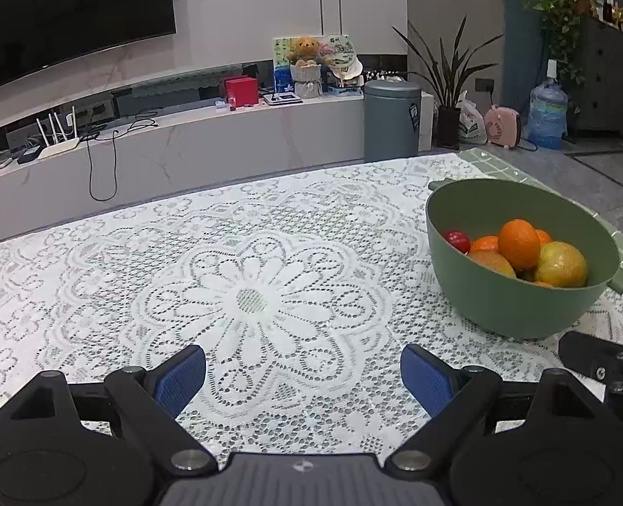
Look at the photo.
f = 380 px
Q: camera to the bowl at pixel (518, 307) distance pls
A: approximately 0.25 metres
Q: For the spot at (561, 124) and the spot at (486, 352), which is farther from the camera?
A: the spot at (561, 124)
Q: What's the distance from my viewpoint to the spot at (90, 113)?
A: approximately 1.46 metres
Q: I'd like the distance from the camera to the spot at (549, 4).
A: approximately 1.71 metres
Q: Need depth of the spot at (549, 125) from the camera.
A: approximately 1.96 metres
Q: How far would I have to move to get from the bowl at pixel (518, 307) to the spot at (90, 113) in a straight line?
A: approximately 1.82 metres
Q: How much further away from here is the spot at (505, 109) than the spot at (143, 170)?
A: approximately 0.42 metres
